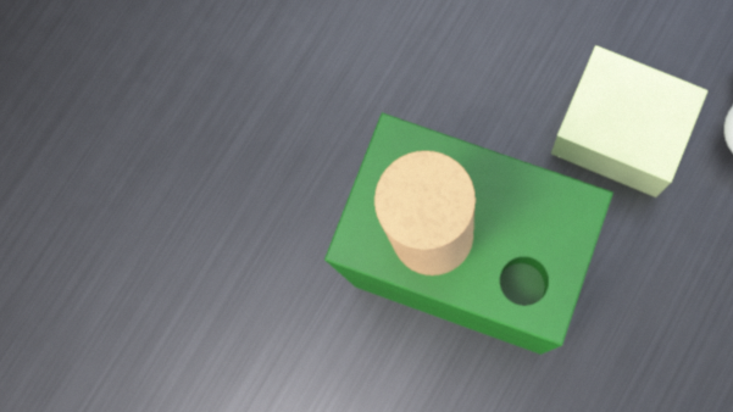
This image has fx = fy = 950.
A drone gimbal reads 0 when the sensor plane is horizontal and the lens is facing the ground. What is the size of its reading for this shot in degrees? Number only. 12
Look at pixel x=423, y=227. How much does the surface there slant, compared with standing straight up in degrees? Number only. 90
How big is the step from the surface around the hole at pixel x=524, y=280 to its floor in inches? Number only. 0.7
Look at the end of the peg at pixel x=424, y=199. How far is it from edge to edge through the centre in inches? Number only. 0.9
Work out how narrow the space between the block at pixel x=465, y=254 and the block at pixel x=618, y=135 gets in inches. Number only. 0.9
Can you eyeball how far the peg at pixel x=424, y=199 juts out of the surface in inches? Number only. 2.1
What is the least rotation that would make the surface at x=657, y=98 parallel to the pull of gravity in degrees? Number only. 90
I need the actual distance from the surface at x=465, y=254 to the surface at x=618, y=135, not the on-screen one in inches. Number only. 3.8
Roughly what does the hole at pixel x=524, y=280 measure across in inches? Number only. 0.6
